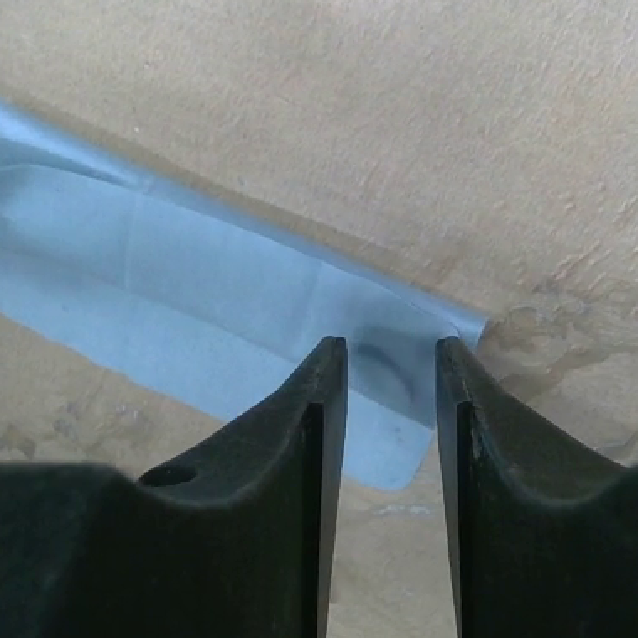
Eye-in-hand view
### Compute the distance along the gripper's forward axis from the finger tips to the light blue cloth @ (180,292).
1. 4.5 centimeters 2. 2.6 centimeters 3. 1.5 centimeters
2

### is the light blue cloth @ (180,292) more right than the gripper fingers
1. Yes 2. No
2

